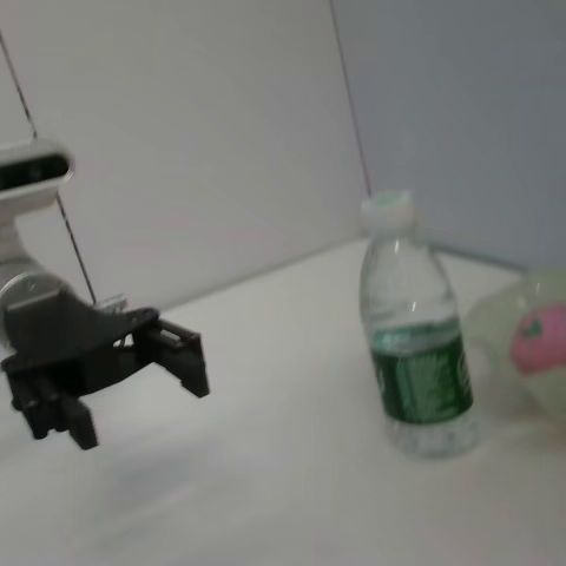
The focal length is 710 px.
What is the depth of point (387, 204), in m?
0.438
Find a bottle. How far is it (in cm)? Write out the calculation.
Pixel: (419, 355)
Opposite edges: (380, 193), (444, 455)
Apparent span = sqrt((444 - 380)^2 + (455 - 193)^2) = 270 px
Actual span ≈ 17.8 cm
Distance = focal length * actual span / apparent span = 710 * 17.8 / 270 = 46.8 cm
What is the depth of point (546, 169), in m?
0.656
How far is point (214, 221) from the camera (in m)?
0.923
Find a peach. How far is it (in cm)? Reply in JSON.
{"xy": [543, 336], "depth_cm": 49.0}
